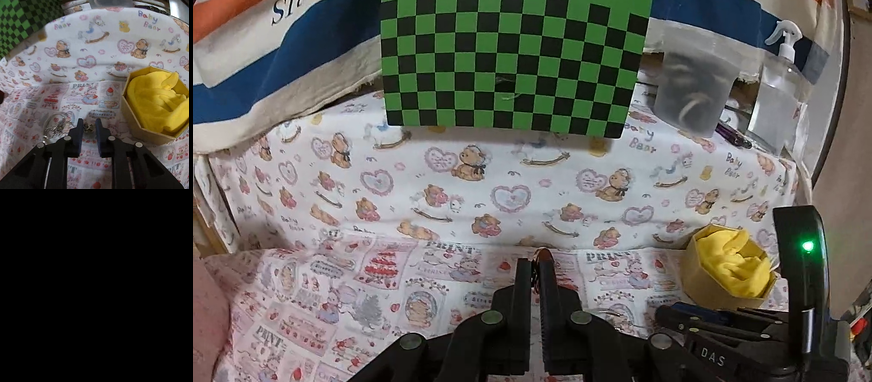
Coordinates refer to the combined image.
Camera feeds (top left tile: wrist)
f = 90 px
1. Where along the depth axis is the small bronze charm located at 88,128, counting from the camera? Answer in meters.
~0.131 meters
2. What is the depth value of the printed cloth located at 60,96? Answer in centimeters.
~18.7 centimeters
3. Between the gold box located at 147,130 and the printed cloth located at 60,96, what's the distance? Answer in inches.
~6.9 inches
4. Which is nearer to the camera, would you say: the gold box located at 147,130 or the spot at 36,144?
the gold box located at 147,130
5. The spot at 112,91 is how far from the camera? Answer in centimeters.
~16.9 centimeters
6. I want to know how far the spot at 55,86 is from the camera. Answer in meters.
~0.213 meters
